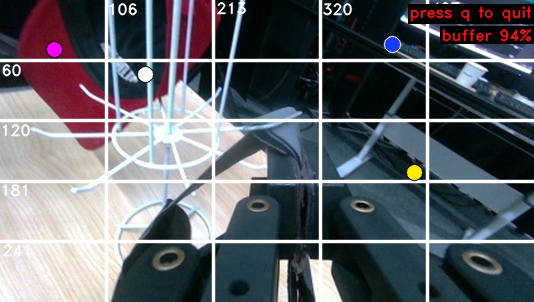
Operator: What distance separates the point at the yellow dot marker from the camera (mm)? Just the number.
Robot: 1897
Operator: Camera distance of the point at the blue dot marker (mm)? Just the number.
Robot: 1441
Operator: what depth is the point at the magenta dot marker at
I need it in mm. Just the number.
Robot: 328
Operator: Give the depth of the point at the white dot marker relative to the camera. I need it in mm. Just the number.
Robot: 353
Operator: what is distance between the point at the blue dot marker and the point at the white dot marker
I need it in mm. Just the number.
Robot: 1441
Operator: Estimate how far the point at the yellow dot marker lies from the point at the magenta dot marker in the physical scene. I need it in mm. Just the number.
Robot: 2044
